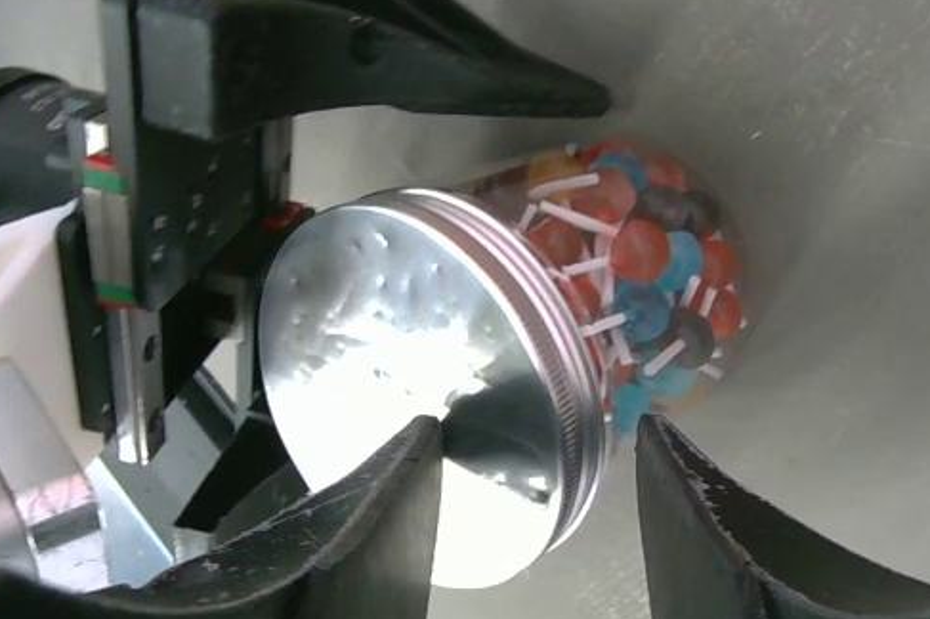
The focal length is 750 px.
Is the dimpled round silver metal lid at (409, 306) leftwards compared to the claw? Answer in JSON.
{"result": true}

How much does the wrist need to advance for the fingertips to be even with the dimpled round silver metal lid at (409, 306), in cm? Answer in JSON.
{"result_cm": 1.5}

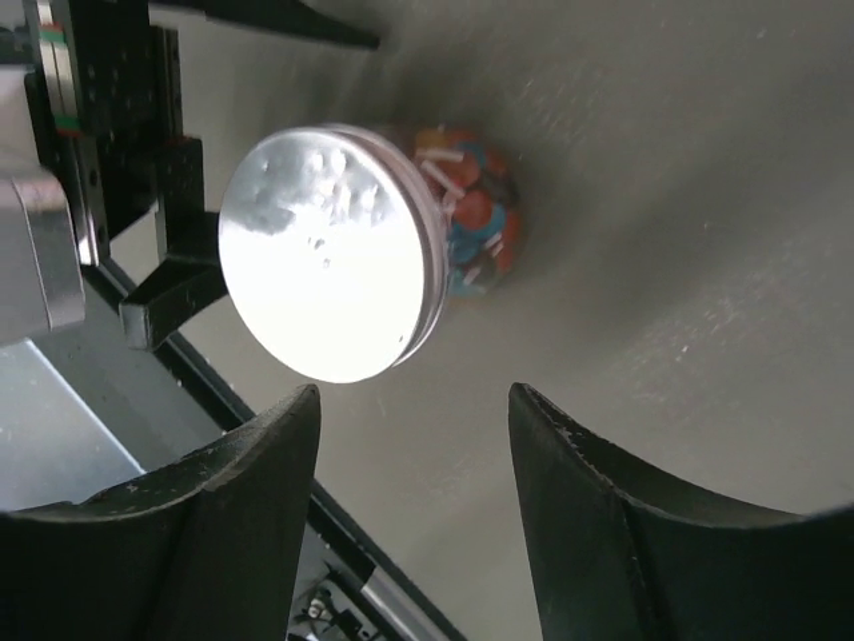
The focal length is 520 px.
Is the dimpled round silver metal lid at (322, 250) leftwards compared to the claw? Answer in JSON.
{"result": true}

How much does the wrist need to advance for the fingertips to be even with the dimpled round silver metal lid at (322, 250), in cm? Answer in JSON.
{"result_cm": 4.8}

